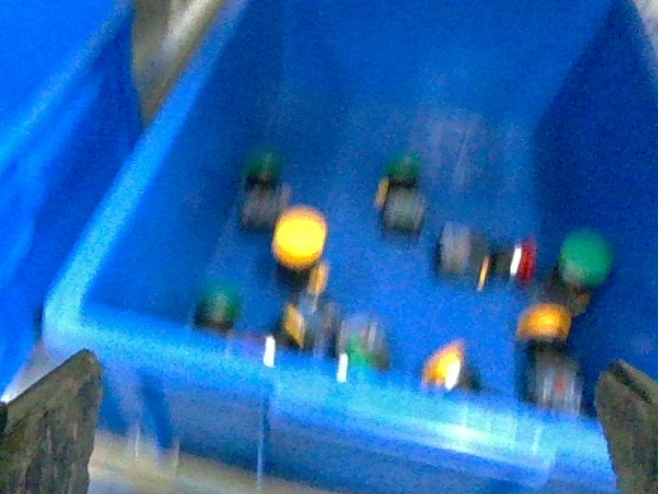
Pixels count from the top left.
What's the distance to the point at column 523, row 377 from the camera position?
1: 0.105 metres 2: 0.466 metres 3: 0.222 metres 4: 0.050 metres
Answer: 2
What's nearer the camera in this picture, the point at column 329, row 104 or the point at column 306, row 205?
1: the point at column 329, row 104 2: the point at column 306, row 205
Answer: 2
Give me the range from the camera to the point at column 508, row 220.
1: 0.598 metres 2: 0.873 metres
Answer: 1
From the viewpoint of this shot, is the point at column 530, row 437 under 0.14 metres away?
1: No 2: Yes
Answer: 1
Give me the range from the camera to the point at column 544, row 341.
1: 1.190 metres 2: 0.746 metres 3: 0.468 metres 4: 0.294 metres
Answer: 3
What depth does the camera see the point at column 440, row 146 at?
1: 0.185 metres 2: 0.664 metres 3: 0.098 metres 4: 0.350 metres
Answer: 2
